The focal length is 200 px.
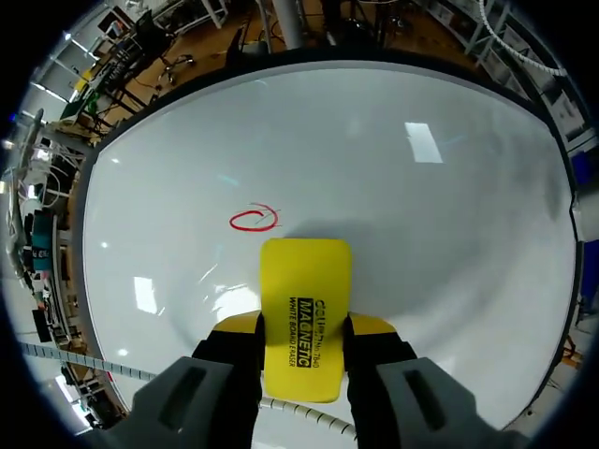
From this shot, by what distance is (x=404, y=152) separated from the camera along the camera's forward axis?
0.12 m

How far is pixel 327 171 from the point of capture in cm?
13.2

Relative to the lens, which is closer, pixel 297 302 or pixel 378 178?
pixel 297 302

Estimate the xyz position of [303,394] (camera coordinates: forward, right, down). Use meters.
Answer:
(0.086, 0.000, 0.097)

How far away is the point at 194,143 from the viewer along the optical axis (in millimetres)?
153

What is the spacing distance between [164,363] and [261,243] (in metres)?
0.19

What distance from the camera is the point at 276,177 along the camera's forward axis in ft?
0.45

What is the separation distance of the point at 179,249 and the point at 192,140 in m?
0.10

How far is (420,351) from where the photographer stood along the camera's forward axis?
10.9cm

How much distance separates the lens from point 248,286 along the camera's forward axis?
13.2 cm

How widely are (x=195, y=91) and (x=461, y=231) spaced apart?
30.4cm

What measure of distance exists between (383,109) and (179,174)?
187 millimetres

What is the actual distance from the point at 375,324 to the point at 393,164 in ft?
0.35

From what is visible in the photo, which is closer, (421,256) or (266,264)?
(266,264)

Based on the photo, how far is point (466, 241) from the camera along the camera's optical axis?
0.11 m

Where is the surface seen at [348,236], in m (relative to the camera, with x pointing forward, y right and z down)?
(0.126, 0.029, 0.005)

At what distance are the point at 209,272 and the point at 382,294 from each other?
127 mm

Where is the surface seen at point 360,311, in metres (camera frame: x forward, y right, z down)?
(0.119, 0.037, 0.054)

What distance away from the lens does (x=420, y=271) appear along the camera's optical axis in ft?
0.38

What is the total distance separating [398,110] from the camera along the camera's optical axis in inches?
5.04

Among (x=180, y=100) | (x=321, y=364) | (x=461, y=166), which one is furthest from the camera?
(x=180, y=100)

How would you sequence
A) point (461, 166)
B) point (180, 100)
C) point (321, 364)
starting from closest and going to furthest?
point (321, 364) < point (461, 166) < point (180, 100)

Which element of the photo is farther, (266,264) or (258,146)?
(258,146)
